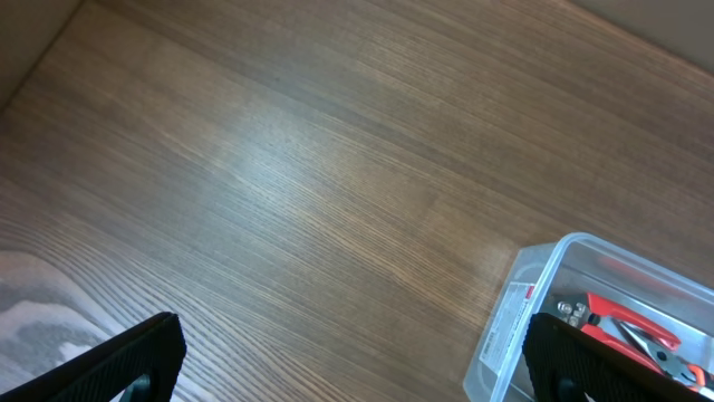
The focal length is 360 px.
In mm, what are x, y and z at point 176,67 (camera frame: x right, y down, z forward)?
(-208, -155, 414)

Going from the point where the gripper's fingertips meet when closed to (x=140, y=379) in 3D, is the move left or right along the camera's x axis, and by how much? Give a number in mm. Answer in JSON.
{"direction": "left", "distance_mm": 46}

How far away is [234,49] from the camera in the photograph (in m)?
0.417

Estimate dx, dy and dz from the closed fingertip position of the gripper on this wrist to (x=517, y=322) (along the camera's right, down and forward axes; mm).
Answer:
(127, 61, 190)

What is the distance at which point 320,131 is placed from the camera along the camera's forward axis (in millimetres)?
403

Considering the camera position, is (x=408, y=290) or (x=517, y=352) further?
(x=408, y=290)

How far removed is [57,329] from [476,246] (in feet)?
1.471

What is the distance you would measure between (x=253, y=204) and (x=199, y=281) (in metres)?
0.098

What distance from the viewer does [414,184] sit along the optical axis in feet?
1.293

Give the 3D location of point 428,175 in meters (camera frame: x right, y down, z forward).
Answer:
(0.078, -0.029, 0.395)

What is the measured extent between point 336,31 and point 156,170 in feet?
0.842

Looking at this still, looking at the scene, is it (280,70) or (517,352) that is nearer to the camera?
(517,352)

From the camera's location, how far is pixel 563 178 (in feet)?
1.294

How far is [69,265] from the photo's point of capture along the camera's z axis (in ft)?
1.256

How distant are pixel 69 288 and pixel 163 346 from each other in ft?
1.296

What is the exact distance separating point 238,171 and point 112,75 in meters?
0.190

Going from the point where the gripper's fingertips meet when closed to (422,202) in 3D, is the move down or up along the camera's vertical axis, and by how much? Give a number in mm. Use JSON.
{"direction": "up", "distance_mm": 33}

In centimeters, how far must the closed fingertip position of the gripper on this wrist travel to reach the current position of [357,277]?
28.8

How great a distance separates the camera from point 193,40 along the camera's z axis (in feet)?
1.376

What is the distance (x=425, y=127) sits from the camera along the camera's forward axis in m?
0.403

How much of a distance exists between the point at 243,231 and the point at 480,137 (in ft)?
0.912

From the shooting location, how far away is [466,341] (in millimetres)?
371

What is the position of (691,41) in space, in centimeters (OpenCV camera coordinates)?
(36.7, -17.6, 39.6)

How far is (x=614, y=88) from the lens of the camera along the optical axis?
1.340ft
